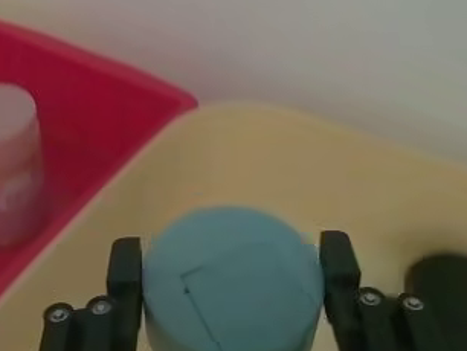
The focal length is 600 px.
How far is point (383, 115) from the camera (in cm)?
37.1
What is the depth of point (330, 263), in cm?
16.3
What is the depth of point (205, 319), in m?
0.154
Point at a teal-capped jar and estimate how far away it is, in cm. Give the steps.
Pixel: (229, 290)
Endpoints: (144, 295), (322, 290)
Size in the image = sqrt((322 - 144)^2 + (295 - 290)^2) = 178 px
True size: about 4.8 cm
Distance = focal length * true size / size in the image = 600 * 4.8 / 178 = 16.2 cm
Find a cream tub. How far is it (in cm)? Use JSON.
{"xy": [356, 167], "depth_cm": 32.8}
